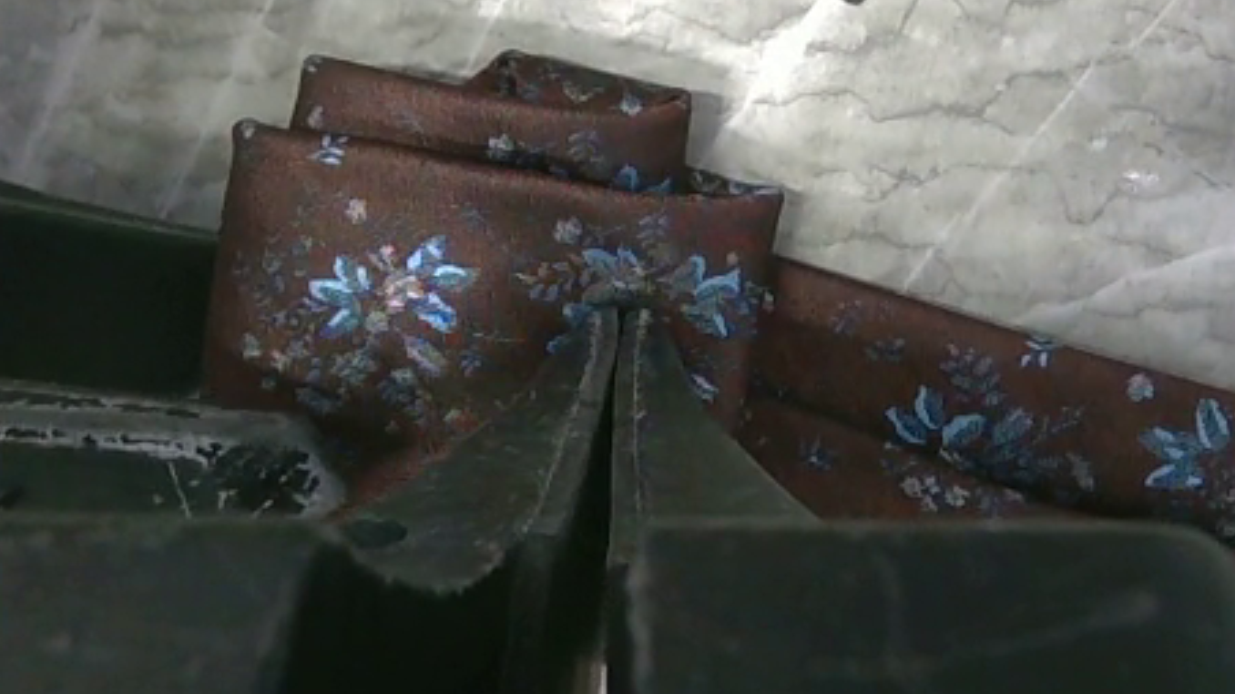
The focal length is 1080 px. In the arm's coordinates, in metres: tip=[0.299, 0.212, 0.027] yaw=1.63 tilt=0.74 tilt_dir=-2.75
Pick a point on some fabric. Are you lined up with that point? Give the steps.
Fabric: at (422, 233)
Going straight down, the gripper lands at: (655, 307)
Error right in the picture ~ -0.022 m
Error up in the picture ~ 0.016 m
Picture right, in the arm's axes = (cos(yaw), sin(yaw)) = (cos(1.63), sin(1.63)) = (-0.059, 0.998)
Picture up, in the arm's axes = (-sin(yaw), cos(yaw)) = (-0.998, -0.059)
Move = error right * picture right + error up * picture up = -0.022 * (-0.059, 0.998) + 0.016 * (-0.998, -0.059) = (-0.015, -0.023) m
Goal = tip + move = (0.299, 0.212) + (-0.015, -0.023) = (0.284, 0.189) m
Length of the move = sqrt((-0.015)**2 + (-0.023)**2) = 0.027 m
Lined up (within 0.02 m)? 0.027 >= 0.02, so no
